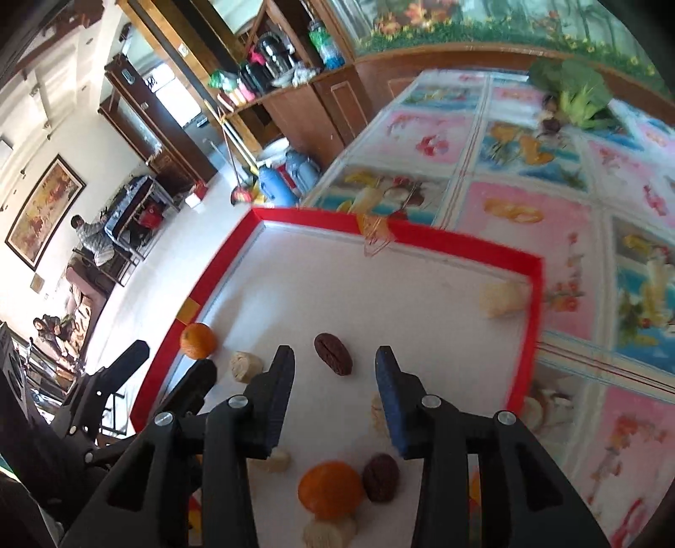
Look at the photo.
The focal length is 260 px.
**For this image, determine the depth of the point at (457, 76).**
roughly 35.2 cm

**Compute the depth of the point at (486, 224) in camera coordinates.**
roughly 18.0 cm

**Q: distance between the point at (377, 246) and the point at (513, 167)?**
roughly 16.8 cm

